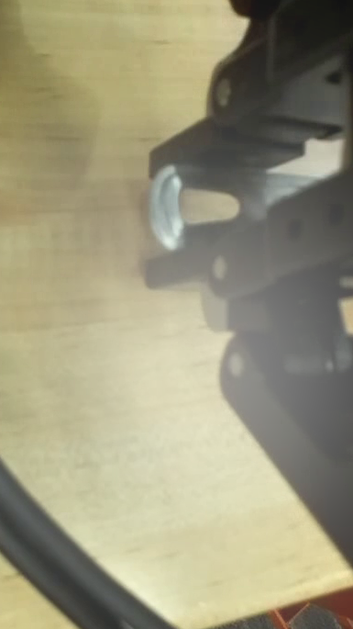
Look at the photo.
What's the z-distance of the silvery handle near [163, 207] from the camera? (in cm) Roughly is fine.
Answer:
17 cm
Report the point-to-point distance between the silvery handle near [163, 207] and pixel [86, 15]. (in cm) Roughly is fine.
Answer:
6 cm
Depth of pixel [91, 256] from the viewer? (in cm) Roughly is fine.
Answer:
17 cm
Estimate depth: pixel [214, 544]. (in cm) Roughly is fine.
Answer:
17 cm
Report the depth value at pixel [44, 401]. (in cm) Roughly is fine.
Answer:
16 cm
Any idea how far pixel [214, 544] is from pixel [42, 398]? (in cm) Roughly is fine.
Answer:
6 cm
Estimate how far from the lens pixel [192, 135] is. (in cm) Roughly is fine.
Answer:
14 cm
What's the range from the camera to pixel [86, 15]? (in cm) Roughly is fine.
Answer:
19 cm
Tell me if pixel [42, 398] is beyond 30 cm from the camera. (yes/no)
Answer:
no
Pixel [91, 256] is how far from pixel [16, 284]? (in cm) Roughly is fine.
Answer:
2 cm
